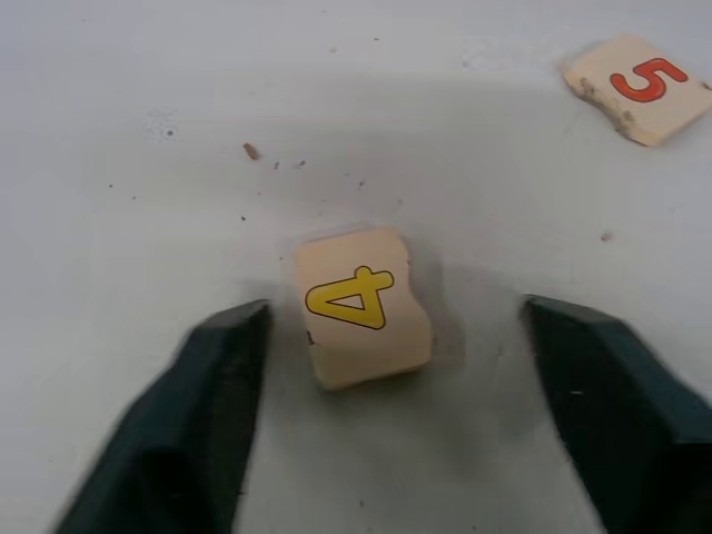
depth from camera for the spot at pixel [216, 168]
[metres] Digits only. 0.127
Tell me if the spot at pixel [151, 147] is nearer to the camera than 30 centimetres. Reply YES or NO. YES
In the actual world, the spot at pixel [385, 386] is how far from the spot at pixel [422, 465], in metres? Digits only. 0.018
